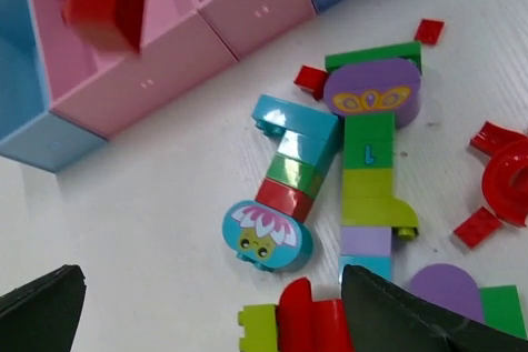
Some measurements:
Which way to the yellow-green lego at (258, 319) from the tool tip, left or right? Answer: right
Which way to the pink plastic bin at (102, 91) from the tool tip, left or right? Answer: left
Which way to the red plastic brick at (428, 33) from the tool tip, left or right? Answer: right
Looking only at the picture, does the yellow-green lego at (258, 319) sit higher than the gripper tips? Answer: no
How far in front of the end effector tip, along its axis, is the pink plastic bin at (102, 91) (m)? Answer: about 0.235 metres
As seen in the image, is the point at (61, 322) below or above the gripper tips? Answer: below
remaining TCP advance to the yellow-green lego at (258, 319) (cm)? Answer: about 3.9 centimetres
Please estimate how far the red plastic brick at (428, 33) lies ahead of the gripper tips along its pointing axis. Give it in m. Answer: about 0.221 metres
